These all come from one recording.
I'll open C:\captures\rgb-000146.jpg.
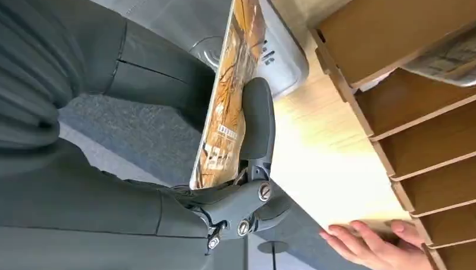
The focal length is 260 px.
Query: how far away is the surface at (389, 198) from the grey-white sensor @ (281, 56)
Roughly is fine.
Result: approximately 0.3 m
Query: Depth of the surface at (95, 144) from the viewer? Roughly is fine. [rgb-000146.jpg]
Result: approximately 1.4 m
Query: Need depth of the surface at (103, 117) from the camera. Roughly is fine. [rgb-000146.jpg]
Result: approximately 1.2 m
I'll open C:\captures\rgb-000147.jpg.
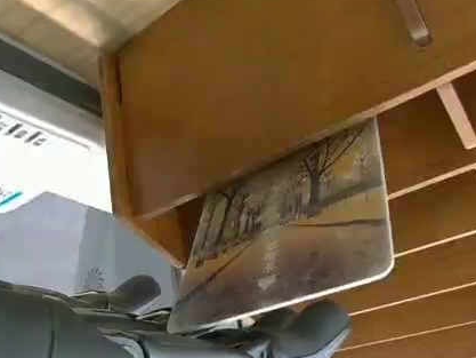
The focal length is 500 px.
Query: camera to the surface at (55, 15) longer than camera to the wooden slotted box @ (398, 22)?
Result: yes
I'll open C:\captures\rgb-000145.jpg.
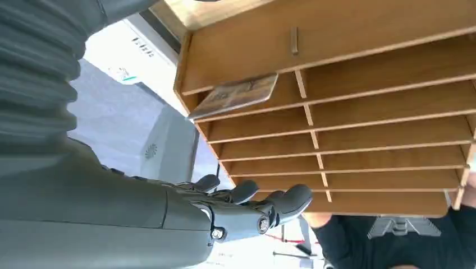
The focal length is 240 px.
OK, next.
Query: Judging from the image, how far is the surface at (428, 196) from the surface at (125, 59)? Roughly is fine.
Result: approximately 0.3 m
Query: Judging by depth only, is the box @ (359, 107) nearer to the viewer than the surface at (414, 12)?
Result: no
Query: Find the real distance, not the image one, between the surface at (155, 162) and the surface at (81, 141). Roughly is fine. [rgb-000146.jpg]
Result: approximately 0.4 m
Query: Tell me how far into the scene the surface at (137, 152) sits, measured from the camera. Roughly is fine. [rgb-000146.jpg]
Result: approximately 1.4 m
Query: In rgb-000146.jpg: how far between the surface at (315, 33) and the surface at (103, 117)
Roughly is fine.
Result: approximately 1.3 m
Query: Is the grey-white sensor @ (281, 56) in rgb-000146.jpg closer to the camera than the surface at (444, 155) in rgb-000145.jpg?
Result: yes
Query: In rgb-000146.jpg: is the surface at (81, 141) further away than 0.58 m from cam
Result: yes
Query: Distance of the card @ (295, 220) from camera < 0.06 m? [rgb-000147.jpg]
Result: no
